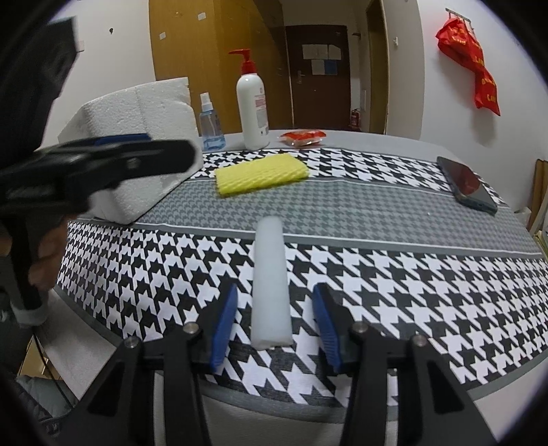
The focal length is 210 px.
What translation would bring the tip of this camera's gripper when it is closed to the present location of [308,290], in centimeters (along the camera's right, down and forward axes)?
(2.1, 0.1, 0.3)

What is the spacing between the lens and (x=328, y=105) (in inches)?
122.53

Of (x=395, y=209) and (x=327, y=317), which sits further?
(x=395, y=209)

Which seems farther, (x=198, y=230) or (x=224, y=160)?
(x=224, y=160)

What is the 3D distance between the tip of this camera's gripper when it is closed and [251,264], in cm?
3.5

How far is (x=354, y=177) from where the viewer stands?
25.1cm

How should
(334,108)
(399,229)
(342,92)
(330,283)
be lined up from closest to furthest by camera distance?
(330,283), (399,229), (342,92), (334,108)

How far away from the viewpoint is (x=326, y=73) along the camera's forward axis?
272.7 centimetres

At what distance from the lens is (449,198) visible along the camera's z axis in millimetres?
201

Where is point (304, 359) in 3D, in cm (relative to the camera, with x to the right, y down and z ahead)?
(1.6, 6.8, 9.7)

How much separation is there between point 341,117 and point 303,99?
29.43 inches

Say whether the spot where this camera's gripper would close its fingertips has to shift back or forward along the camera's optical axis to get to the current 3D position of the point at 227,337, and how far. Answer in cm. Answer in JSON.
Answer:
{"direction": "back", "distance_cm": 4.8}

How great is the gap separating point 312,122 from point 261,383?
3965 millimetres

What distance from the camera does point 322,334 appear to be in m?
0.090

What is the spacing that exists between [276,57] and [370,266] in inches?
124.35

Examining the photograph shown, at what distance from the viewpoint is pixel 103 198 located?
0.649 feet

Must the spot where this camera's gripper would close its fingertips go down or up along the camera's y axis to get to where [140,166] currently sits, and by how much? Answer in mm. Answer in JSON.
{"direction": "up", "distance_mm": 67}

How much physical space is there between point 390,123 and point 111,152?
80.15 inches

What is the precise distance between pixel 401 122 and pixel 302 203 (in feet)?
5.222

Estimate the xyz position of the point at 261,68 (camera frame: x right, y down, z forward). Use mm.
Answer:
(-138, -1732, 1698)

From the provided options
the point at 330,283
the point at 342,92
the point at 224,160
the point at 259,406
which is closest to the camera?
the point at 259,406

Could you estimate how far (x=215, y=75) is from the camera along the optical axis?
108.4 centimetres

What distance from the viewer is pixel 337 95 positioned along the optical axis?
9.656 feet

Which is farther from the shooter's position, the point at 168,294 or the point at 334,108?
the point at 334,108

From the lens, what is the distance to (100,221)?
0.798 feet

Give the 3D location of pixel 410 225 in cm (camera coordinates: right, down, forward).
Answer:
(12.9, -0.7, 17.0)

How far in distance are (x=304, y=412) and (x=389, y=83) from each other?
7.010 feet
